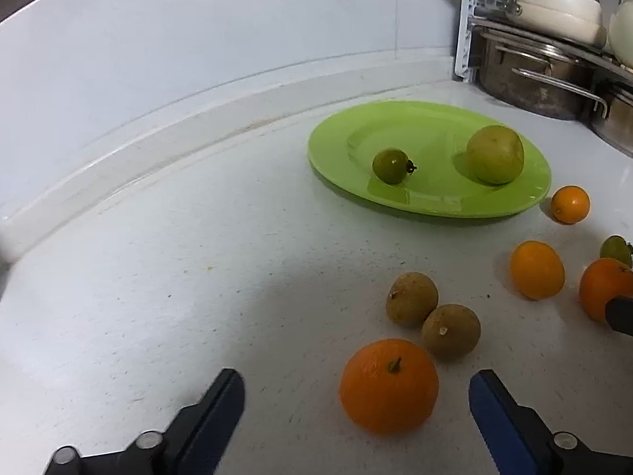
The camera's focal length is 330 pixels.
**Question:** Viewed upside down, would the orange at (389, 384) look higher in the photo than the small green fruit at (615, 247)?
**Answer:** yes

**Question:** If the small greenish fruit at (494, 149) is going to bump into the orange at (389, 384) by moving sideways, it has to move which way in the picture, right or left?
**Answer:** left

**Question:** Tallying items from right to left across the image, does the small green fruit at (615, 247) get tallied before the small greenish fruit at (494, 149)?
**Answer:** yes

